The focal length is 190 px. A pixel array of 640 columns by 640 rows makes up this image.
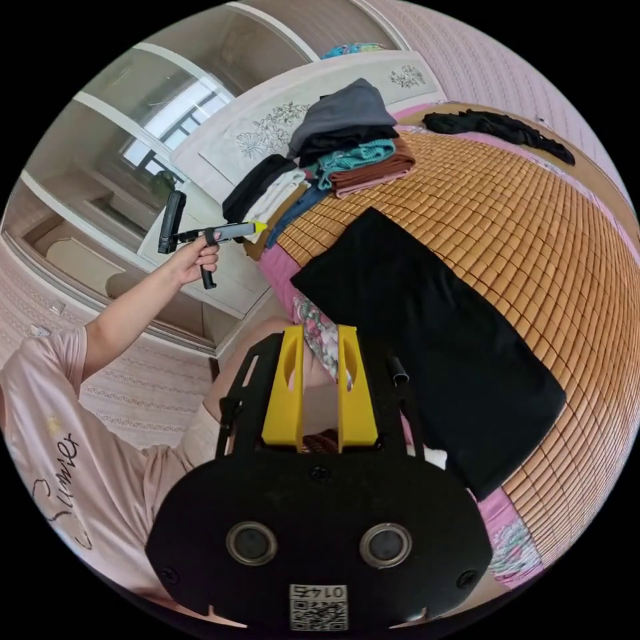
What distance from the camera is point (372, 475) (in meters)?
0.042

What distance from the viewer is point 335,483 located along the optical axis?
0.041m

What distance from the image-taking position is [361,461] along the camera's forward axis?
46 millimetres

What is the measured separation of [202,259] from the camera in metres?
0.289

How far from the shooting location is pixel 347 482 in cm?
4.1

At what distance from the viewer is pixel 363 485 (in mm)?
40

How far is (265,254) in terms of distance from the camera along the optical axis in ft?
1.948

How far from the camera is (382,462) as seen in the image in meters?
0.045

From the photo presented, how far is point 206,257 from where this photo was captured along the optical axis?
29.1 cm
